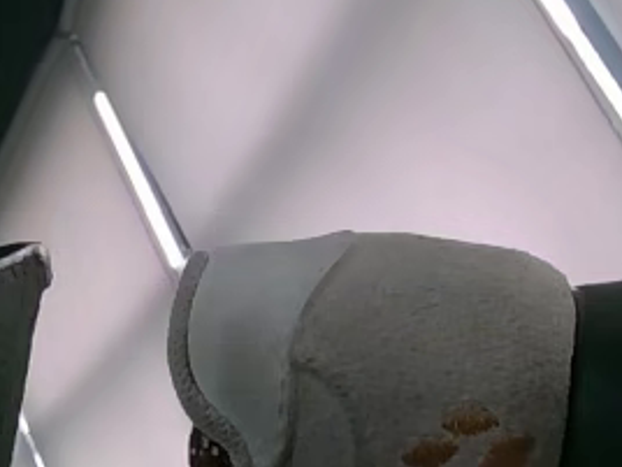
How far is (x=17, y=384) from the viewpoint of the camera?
0.314ft

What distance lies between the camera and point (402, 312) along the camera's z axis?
11.2 cm

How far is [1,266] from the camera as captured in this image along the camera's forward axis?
0.091m

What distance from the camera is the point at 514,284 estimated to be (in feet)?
0.381

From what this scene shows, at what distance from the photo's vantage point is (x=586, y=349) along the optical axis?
11.2 centimetres

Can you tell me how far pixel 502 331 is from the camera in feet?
0.366

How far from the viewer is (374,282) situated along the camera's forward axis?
114 millimetres

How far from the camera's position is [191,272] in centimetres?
13.9
